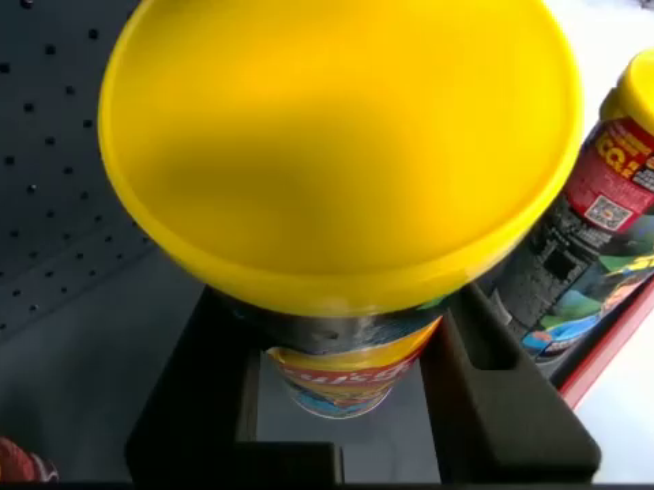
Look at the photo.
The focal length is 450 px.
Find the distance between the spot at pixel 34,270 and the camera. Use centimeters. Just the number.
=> 32.2
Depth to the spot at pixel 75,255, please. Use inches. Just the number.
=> 13.4
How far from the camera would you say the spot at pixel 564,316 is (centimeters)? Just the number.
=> 28.2
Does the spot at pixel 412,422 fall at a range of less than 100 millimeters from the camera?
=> No
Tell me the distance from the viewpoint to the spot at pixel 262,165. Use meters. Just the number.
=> 0.060
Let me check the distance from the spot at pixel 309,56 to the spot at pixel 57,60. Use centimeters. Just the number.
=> 25.5
